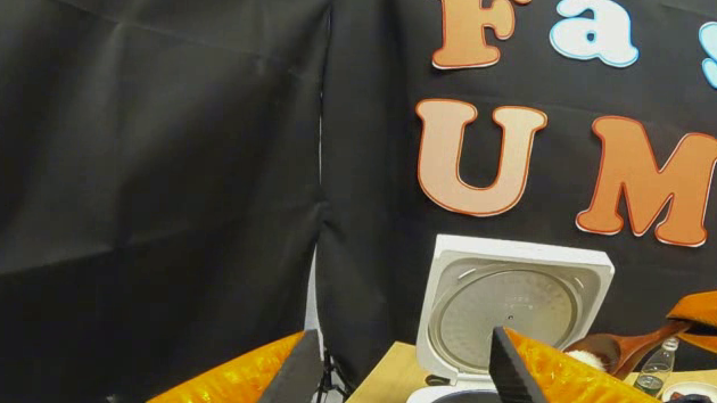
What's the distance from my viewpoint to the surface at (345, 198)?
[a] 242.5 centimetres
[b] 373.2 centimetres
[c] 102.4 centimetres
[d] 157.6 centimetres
c
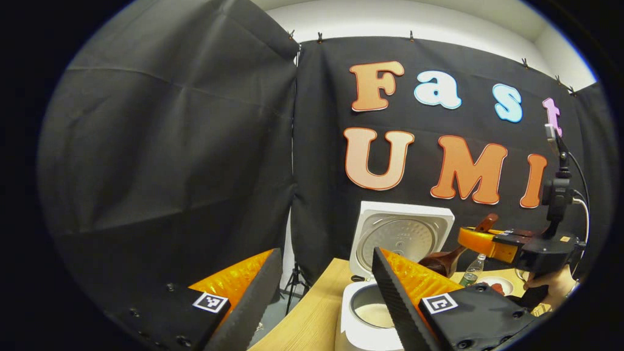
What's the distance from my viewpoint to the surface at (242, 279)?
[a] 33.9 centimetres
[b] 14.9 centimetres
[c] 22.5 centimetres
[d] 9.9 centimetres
d
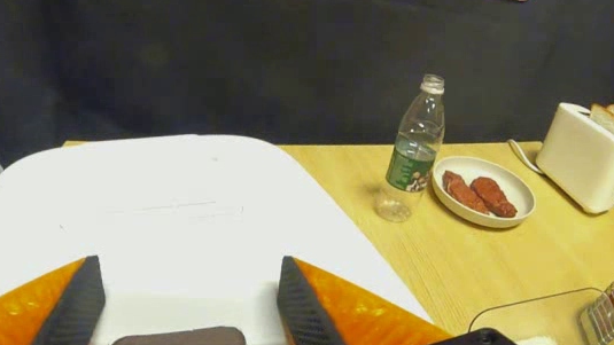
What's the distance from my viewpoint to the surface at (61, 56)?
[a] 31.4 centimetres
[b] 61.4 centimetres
b
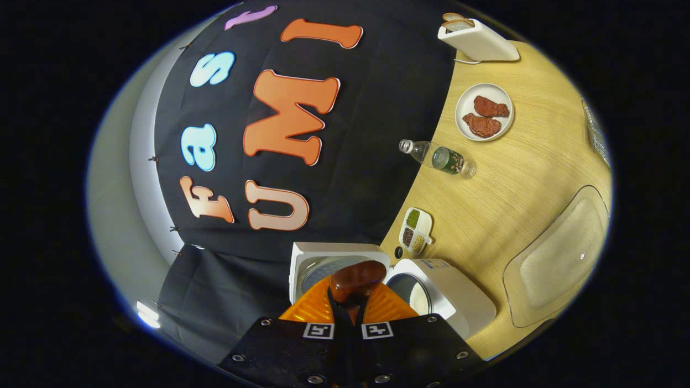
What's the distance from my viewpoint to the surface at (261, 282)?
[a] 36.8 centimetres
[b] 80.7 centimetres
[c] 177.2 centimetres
b
